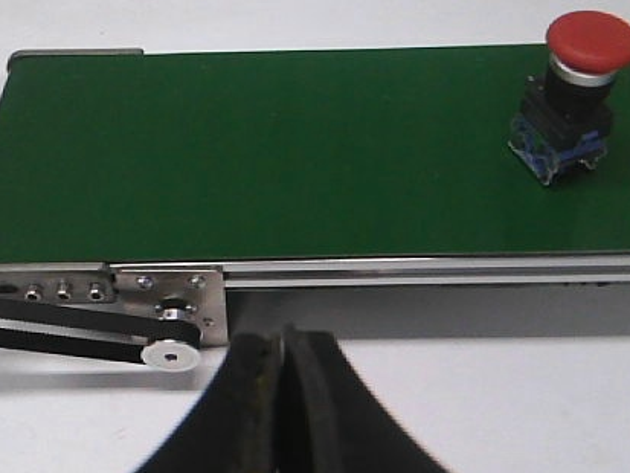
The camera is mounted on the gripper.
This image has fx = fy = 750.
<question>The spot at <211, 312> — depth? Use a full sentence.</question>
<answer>Measured from the camera, the spot at <211, 312> is 36.6 cm away.</answer>
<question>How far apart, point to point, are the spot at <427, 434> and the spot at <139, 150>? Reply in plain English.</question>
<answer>Straight-line distance, the spot at <427, 434> to the spot at <139, 150>: 20.2 cm.</answer>
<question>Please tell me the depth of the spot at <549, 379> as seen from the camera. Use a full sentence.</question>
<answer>The camera is separated from the spot at <549, 379> by 38.7 cm.</answer>
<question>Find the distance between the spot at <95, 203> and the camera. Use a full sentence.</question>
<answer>The z-distance from the camera to the spot at <95, 203> is 36.0 cm.</answer>
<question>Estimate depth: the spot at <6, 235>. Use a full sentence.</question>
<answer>From the look of it, the spot at <6, 235> is 34.7 cm from the camera.</answer>
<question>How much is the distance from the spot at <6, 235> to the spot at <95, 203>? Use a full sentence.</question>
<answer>The actual distance between the spot at <6, 235> and the spot at <95, 203> is close to 4.3 cm.</answer>
